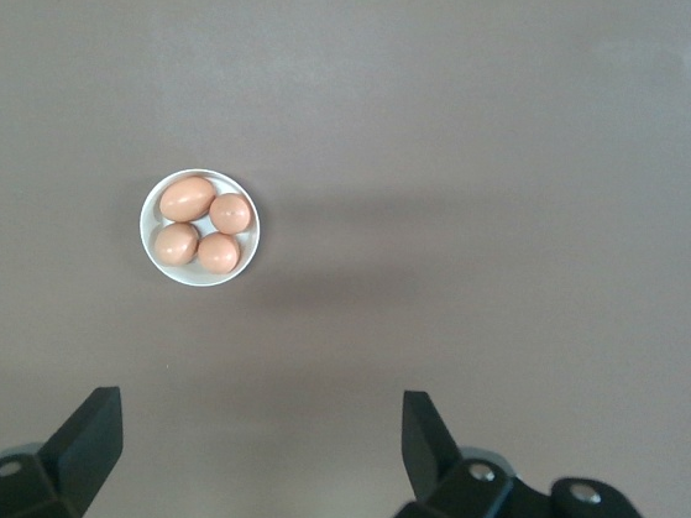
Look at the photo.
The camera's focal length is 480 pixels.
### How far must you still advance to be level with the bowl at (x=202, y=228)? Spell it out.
Three hundred forty-three millimetres

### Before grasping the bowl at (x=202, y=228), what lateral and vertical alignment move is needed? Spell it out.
Left: eighty-seven millimetres and up: nineteen millimetres

